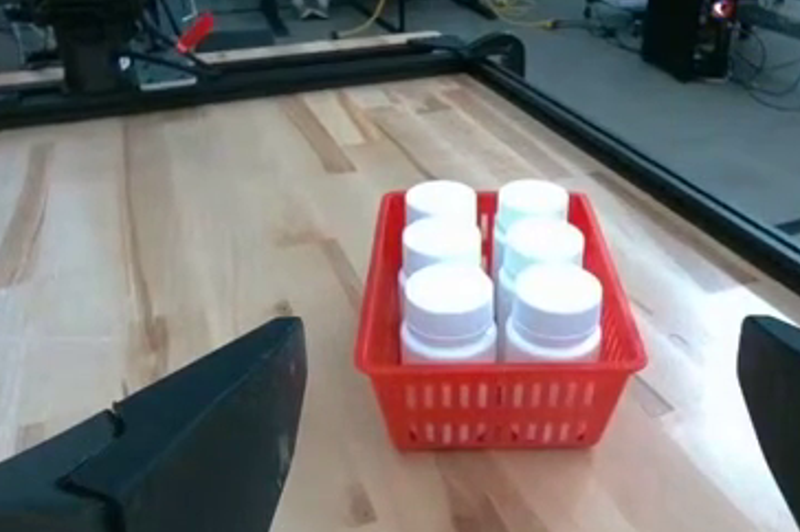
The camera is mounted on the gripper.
the pill bottle near (440, 196) less than 0.1 metres from the end effector fingertips -> nope
How far left/right must the TCP travel to sit in line with the basket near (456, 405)? Roughly is fine. -> It comes to 0.02 metres left.
According to the camera on the gripper, do we move up or down to point at the basket? -> Down.
Along the approach axis only, how far from the fingertips to the basket? Roughly is fine. -> Approximately 0.15 metres.
